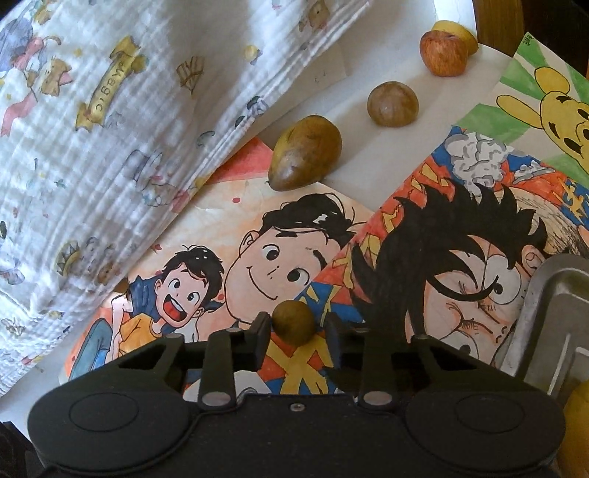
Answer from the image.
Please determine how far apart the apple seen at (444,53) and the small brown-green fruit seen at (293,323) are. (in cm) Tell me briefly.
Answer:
That's roughly 32.2 centimeters.
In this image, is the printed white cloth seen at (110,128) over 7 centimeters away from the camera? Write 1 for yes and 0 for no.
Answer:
1
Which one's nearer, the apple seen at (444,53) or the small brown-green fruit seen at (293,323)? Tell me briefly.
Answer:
the small brown-green fruit
